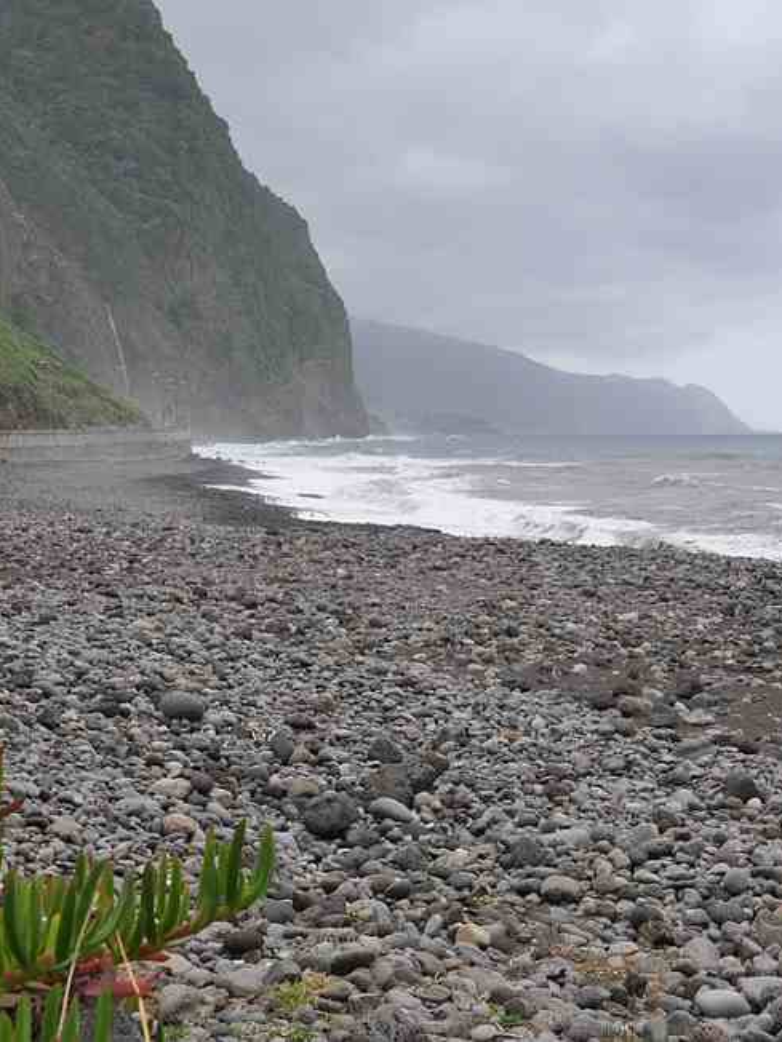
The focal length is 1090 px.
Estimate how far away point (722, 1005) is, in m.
3.506
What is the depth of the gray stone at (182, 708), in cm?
663.1
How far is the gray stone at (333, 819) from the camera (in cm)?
519.5
